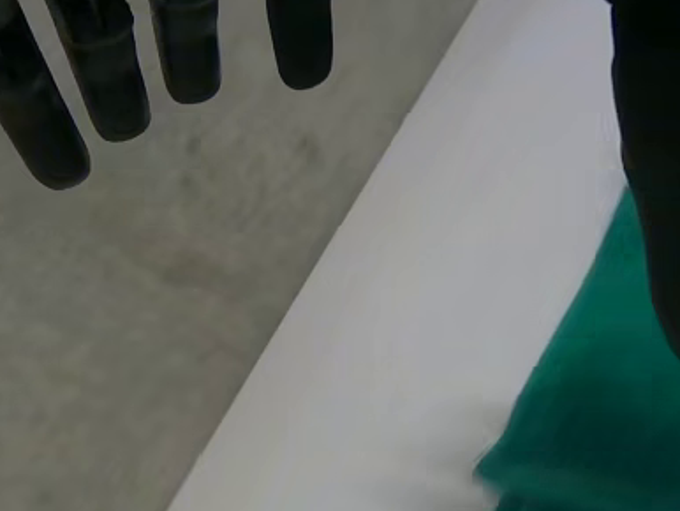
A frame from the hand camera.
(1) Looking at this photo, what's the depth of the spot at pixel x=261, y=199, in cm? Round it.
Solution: 70 centimetres.
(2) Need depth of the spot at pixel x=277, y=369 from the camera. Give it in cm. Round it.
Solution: 60 centimetres.
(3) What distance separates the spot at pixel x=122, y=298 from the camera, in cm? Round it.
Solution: 62 centimetres.
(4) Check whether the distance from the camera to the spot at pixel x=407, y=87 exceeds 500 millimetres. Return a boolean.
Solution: True
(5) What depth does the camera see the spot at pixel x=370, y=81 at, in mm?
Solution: 770 millimetres.
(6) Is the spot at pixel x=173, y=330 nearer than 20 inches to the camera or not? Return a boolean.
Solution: False
